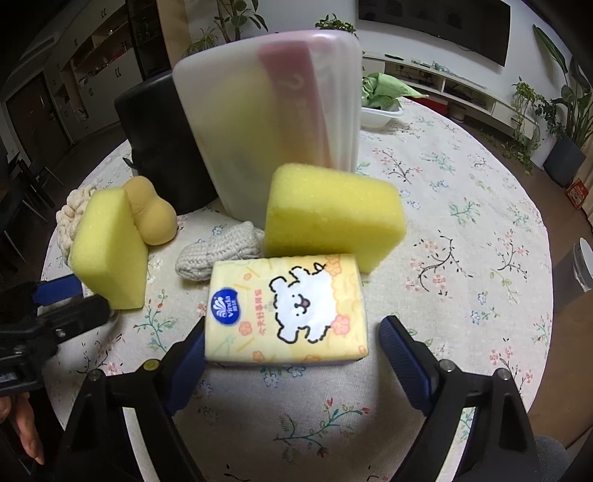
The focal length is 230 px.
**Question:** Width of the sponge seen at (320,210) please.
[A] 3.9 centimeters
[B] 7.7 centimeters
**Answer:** A

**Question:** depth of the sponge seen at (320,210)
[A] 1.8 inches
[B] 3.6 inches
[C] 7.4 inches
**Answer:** B

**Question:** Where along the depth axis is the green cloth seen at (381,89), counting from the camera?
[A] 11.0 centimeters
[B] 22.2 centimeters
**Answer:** B

